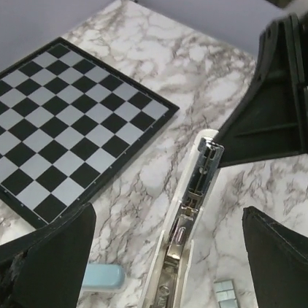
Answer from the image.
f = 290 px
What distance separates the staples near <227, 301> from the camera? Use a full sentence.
The scene depth at the staples near <227, 301> is 15.2 inches.
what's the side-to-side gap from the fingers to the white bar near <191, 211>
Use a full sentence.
The horizontal offset in the image from the tool tip to the white bar near <191, 211> is 0.6 inches to the right.
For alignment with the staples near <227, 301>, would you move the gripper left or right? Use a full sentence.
Compared with the jaws, the staples near <227, 301> are off to the right.
